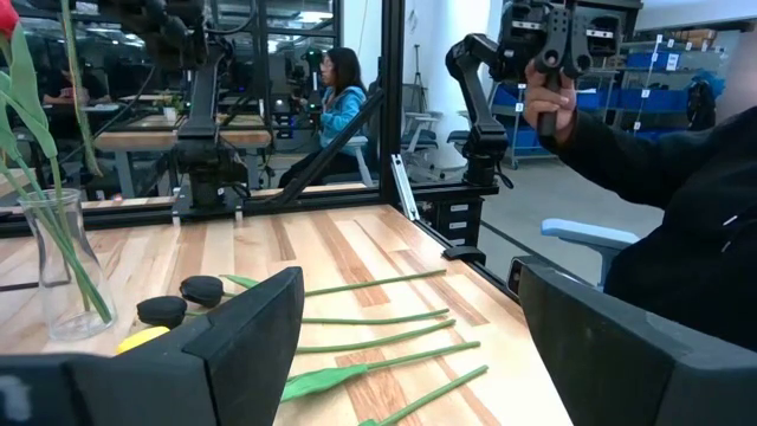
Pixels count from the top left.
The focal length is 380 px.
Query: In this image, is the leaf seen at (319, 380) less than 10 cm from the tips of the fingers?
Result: No
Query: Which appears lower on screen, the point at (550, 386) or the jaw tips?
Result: The point at (550, 386)
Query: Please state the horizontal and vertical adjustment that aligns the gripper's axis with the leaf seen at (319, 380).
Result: 6.7 cm to the left, 20.1 cm down
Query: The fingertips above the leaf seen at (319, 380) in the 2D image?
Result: Yes
